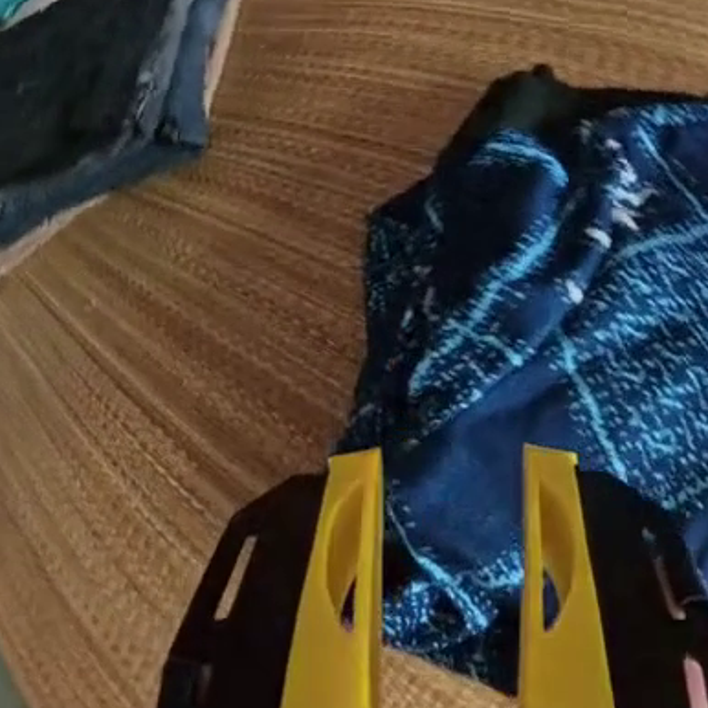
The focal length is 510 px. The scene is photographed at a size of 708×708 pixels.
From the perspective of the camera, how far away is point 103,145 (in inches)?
20.07

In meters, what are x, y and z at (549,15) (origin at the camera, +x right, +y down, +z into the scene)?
(0.173, -0.348, 0.444)

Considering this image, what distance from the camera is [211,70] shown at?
0.61 meters

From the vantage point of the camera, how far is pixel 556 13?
0.44m

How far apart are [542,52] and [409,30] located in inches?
6.01

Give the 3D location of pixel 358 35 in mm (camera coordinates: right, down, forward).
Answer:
(-9, -360, 542)

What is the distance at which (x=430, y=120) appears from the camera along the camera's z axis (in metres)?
0.45

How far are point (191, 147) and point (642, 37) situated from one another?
0.46 meters

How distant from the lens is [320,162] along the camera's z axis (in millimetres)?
489

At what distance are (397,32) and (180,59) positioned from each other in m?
0.23

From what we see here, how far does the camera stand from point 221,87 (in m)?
0.62

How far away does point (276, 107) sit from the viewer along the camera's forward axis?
55.4 cm

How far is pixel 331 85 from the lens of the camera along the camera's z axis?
528 mm

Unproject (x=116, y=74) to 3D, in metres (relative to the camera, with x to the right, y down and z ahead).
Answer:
(-0.274, -0.318, 0.527)

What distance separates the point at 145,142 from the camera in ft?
1.69
